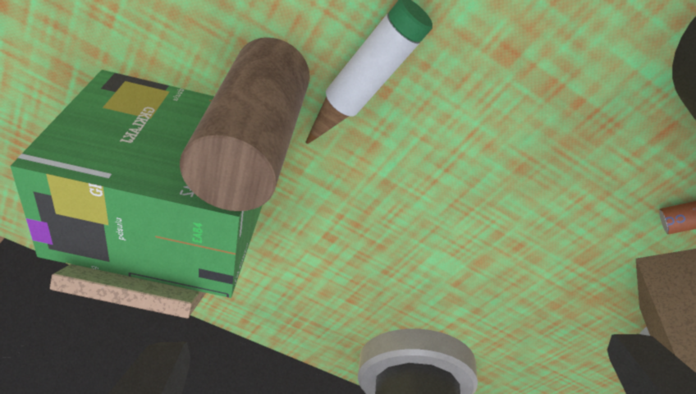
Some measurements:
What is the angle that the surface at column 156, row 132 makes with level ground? 90 degrees.
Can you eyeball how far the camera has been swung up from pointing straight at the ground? 42 degrees.
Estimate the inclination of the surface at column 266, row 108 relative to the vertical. 0 degrees.
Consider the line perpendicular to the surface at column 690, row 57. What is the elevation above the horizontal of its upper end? 0 degrees.
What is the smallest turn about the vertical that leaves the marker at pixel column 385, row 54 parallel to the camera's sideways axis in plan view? 54 degrees.
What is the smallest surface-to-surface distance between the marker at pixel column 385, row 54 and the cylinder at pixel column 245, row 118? 8 mm.
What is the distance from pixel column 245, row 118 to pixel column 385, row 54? 68 mm.
